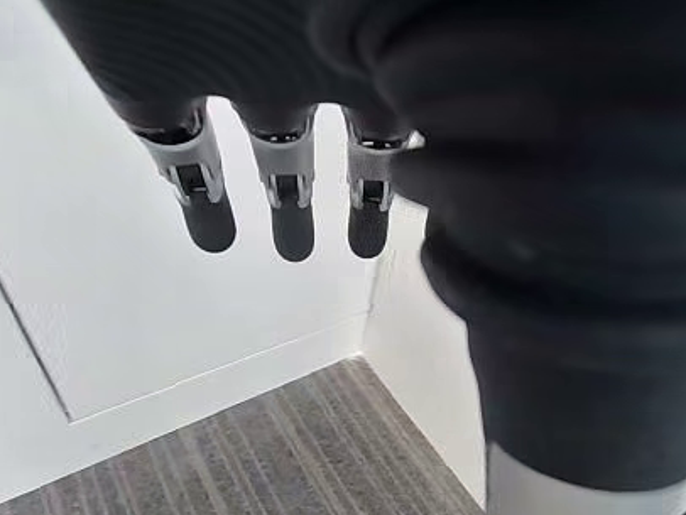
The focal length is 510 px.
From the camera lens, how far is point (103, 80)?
0.077 m

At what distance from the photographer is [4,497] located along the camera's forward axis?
66.2 cm

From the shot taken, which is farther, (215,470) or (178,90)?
(215,470)

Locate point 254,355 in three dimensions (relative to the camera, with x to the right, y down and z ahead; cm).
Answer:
(-12.4, 14.1, 74.3)

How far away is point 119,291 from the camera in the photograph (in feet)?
1.846

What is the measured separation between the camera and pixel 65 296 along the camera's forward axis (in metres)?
0.540

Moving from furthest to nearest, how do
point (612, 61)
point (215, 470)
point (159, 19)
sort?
point (215, 470) > point (159, 19) > point (612, 61)

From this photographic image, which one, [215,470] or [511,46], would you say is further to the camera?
[215,470]

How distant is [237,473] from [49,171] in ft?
1.310

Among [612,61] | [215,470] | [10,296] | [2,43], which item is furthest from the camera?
[215,470]

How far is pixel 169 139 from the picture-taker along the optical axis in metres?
0.123

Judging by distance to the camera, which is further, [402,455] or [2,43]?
[402,455]

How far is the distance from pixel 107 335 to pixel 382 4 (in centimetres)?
62.1

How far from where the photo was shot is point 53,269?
1.679 ft

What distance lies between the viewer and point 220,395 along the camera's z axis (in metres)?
0.721

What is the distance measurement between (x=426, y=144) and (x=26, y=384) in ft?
2.167

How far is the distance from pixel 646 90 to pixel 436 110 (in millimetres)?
20

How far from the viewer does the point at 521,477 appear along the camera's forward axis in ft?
0.216

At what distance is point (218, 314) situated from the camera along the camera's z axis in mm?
654

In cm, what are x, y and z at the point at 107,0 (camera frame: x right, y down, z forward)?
(-2.5, -2.7, 6.0)

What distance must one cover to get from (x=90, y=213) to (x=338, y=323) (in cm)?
38.4

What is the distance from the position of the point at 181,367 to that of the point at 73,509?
0.191m

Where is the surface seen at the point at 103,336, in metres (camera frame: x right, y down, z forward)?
(-0.261, 0.090, 0.599)
